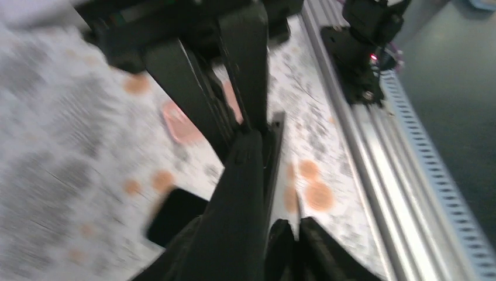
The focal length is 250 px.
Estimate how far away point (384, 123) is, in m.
0.421
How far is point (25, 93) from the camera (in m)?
0.376
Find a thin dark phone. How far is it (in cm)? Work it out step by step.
Pixel: (183, 206)
Edge pixels: (160, 245), (191, 194)
Size in the image = √((191 − 160)² + (245 − 194)²) = 60 px
True size ≈ 6.8 cm
Distance from the camera = focal length × true size / size in the image = 250 × 6.8 / 60 = 28.3 cm
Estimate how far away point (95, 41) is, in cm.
10.8
